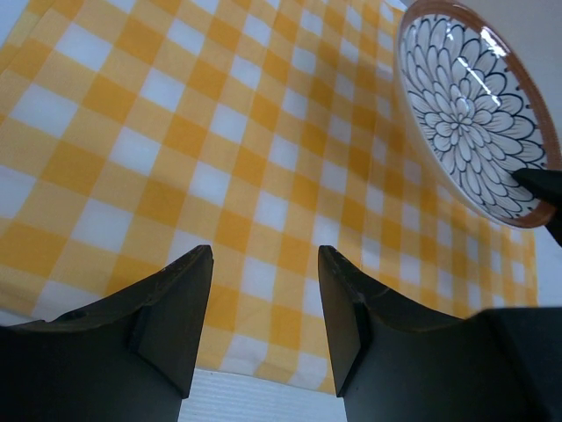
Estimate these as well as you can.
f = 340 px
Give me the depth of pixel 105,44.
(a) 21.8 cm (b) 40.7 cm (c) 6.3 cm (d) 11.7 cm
a
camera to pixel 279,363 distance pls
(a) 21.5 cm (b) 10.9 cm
a
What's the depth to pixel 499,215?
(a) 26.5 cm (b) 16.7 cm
a
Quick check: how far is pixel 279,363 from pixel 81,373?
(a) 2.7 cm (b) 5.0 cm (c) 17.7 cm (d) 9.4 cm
c
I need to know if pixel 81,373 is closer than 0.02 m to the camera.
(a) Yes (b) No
b
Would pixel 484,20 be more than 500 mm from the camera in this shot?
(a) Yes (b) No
b
